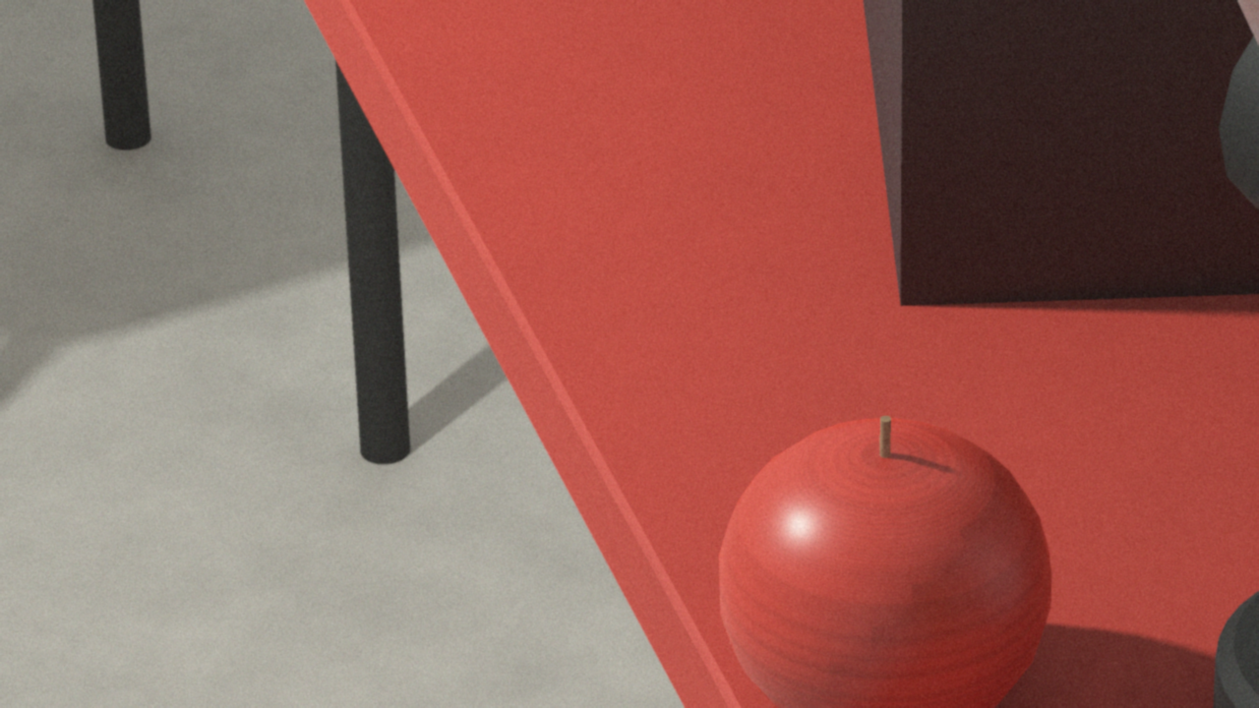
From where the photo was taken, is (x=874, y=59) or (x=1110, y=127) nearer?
(x=1110, y=127)

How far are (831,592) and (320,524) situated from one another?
1.644 metres

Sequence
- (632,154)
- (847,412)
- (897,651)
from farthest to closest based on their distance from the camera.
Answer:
(632,154), (847,412), (897,651)

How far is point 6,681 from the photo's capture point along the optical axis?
2708 mm

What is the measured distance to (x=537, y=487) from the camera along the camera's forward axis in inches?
111.99

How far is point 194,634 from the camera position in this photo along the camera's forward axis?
2739 millimetres

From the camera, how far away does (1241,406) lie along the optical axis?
1348mm

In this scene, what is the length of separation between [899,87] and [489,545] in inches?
57.24

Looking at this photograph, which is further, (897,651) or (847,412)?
(847,412)

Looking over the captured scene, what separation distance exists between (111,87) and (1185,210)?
1.814 meters

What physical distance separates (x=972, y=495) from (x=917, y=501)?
0.015 m

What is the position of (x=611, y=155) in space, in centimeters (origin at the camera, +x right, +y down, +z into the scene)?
(-0.5, -5.6, 146.0)

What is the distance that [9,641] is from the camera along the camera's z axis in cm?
273.8

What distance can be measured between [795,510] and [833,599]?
24 millimetres

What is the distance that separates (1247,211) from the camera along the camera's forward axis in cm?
137.8

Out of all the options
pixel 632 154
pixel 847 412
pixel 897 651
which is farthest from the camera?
pixel 632 154

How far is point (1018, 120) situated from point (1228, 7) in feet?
0.205

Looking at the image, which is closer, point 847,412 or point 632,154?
point 847,412

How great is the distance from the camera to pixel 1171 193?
54.11 inches

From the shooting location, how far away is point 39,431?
290.1 centimetres

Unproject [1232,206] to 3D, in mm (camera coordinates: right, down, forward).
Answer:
(160, -39, 1377)

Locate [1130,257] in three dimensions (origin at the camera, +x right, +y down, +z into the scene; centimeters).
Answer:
(13.4, -2.6, 138.5)

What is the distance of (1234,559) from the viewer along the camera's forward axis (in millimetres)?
1292
